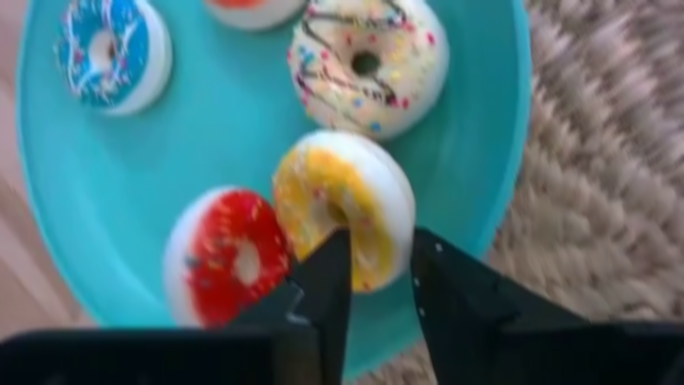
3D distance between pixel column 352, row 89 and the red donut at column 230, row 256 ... 2.5 inches.
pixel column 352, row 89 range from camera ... 4.4 inches.
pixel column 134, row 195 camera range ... 6.6 inches.
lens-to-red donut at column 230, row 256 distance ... 4.8 inches.
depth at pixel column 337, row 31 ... 4.5 inches.
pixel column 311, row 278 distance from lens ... 3.0 inches.
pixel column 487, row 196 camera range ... 4.2 inches.
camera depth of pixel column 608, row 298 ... 4.4 inches.
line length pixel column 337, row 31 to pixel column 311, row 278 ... 3.0 inches.
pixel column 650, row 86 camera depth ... 4.1 inches.
